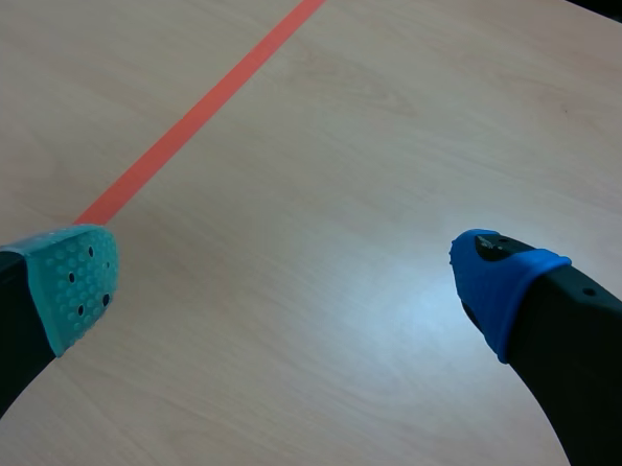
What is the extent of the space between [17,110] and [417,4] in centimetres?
42.2

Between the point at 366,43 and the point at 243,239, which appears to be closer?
the point at 243,239

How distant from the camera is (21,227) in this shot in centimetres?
30.0

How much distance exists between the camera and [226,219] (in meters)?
0.32

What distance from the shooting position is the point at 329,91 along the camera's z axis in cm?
39.0

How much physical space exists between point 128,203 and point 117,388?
136 millimetres

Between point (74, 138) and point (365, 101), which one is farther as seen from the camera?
point (365, 101)

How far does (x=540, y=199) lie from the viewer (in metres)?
0.35

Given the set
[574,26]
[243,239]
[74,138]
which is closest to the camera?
[243,239]

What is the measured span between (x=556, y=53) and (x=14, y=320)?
1.787 feet

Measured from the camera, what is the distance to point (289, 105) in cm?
37.7

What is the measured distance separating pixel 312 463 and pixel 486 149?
300 millimetres

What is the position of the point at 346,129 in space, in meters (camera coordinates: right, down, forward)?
(0.032, -0.094, 0.371)

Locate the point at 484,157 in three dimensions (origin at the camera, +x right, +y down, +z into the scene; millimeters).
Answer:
(159, -70, 370)

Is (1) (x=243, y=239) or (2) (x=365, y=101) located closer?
(1) (x=243, y=239)

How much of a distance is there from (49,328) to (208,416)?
18.9 centimetres

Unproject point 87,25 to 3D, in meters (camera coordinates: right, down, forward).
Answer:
(-0.218, -0.203, 0.401)

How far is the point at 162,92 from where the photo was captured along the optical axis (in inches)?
14.59

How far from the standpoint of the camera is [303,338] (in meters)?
0.28

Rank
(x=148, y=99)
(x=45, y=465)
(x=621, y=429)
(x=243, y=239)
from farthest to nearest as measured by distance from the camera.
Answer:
(x=148, y=99)
(x=243, y=239)
(x=45, y=465)
(x=621, y=429)

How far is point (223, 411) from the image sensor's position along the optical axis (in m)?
0.26

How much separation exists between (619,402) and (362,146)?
317mm

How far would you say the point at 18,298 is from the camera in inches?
3.17
